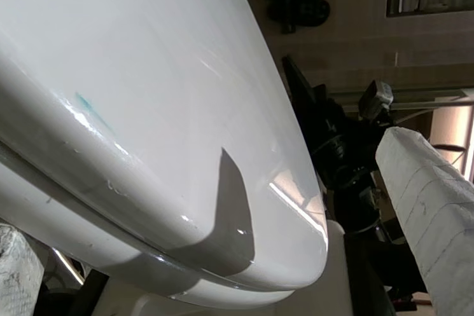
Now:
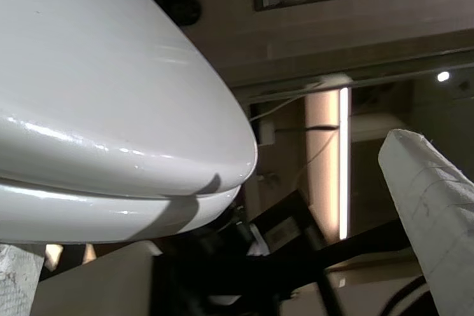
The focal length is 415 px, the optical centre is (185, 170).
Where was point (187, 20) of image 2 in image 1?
[313, 20]
